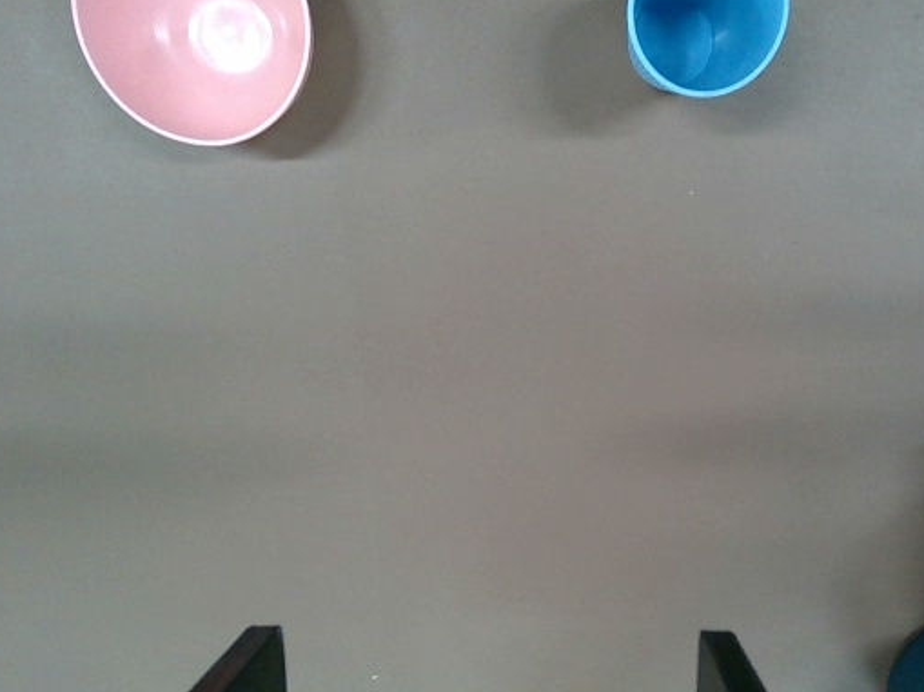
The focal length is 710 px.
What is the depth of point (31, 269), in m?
0.498
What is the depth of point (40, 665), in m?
0.600
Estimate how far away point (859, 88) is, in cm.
47.0
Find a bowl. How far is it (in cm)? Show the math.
Location: (196, 37)
Edge pixels: (82, 48), (311, 48)
Span in the image = 311 - 82 = 229 px
Physical span ~ 13.5 cm
Distance = focal length * physical span / span in the image = 710 * 13.5 / 229 = 41.9 cm
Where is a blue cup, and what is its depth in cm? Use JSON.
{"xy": [708, 13], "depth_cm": 44.3}
